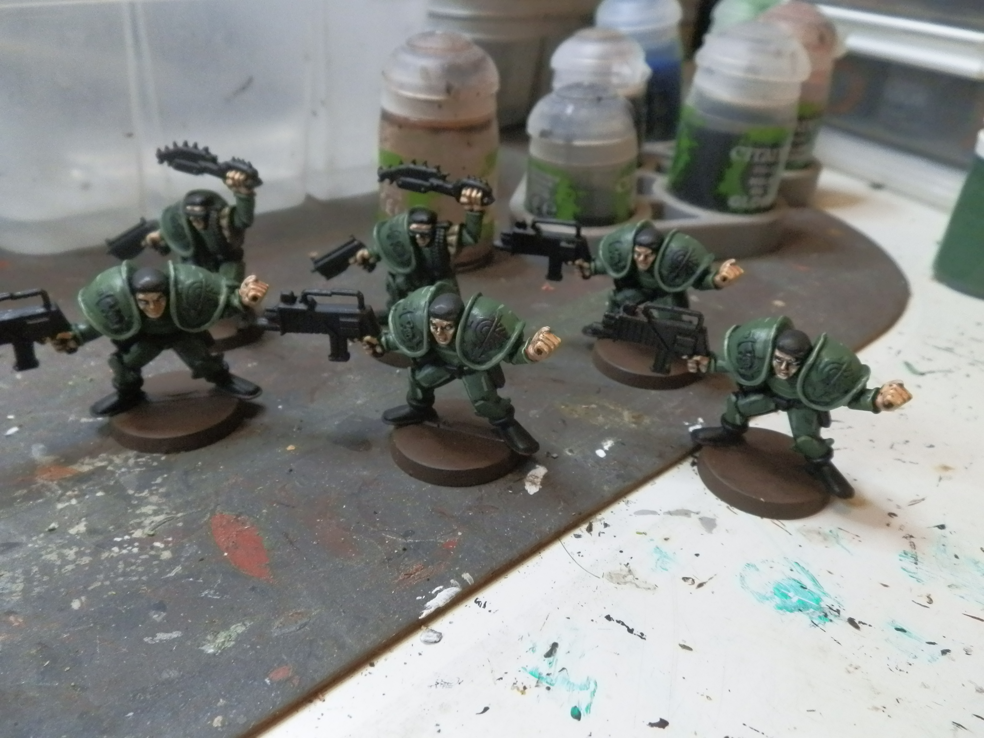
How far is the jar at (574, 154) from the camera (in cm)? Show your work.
Edge pixels: (581, 82), (581, 225)
Actual span ≈ 4.2 cm
Span in the image = 225 - 82 = 143 px
Focal length ≈ 800 px
Depth = focal length × actual span / span in the image = 800 × 4.2 / 143 = 23.5 cm
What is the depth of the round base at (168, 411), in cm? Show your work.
Edge pixels: (109, 422), (244, 403)
Actual span ≈ 2.7 cm
Span in the image = √((244 - 109)² + (422 - 403)²) = 136 px
Depth = focal length × actual span / span in the image = 800 × 2.7 / 136 = 15.9 cm
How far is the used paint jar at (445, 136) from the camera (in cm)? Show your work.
Edge pixels: (469, 39), (457, 270)
Actual span ≈ 6.6 cm
Span in the image = √((469 - 457)² + (270 - 39)²) = 231 px
Depth = focal length × actual span / span in the image = 800 × 6.6 / 231 = 22.9 cm
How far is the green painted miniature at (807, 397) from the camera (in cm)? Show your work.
Edge pixels: (727, 331), (910, 399)
Actual span ≈ 3.5 cm
Span in the image = √((910 - 727)² + (399 - 331)²) = 195 px
Depth = focal length × actual span / span in the image = 800 × 3.5 / 195 = 14.4 cm
